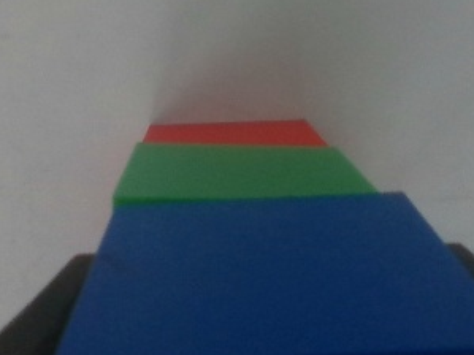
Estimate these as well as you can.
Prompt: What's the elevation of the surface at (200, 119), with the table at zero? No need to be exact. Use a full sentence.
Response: Relative to the table, the height of the surface at (200, 119) is 0 millimeters.

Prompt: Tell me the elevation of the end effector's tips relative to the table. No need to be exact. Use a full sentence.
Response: The fingertips are 117 millimeters off the table.

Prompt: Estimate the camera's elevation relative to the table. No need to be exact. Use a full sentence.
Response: The camera is 230 millimeters above the table.

